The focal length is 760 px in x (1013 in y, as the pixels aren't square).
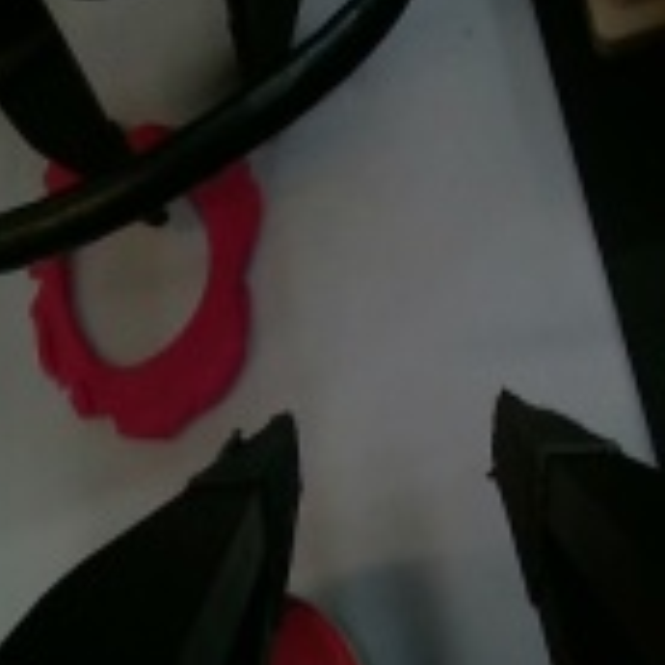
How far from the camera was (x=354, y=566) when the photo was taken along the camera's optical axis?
0.720ft

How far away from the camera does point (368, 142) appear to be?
258 millimetres

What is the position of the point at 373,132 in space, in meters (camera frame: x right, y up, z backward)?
(0.014, 0.051, -0.258)

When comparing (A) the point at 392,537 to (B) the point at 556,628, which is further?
(A) the point at 392,537

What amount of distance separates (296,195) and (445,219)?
5.1cm

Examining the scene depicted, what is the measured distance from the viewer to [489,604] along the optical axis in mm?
209

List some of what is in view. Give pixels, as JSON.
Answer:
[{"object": "ring", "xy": [146, 407]}]

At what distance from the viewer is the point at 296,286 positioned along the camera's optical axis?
0.248 metres

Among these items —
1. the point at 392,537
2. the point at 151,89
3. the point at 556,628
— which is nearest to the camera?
the point at 556,628

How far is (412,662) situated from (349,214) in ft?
0.357

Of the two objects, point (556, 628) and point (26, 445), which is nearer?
point (556, 628)

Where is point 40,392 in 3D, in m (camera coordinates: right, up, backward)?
(-0.098, -0.015, -0.256)

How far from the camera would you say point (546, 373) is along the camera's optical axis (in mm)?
224

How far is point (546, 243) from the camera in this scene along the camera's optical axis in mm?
235

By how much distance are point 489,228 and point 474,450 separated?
2.16 inches

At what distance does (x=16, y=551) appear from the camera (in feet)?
0.793

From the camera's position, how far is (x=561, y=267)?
0.762 feet

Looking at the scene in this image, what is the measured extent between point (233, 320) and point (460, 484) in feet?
0.269
